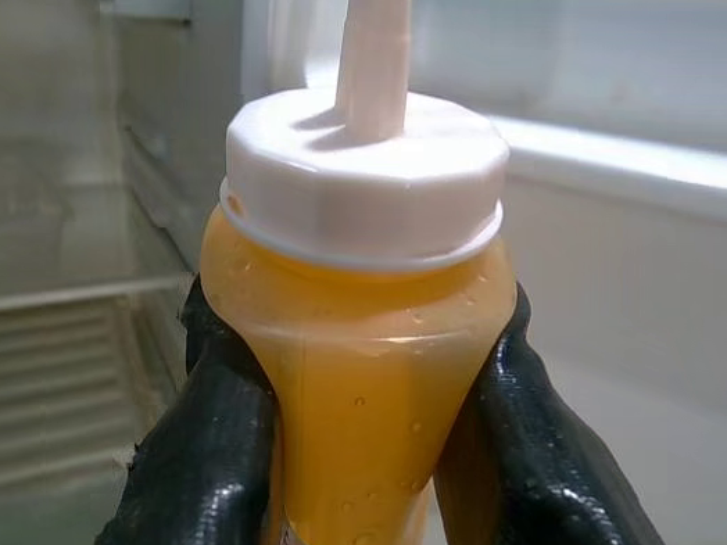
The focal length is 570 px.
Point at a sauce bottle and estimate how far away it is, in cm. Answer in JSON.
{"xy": [357, 265], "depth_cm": 6.0}
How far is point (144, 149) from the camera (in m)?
0.506
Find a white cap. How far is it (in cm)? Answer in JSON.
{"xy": [372, 176], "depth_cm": 5.7}
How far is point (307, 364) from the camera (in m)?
0.064
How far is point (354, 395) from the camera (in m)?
0.066
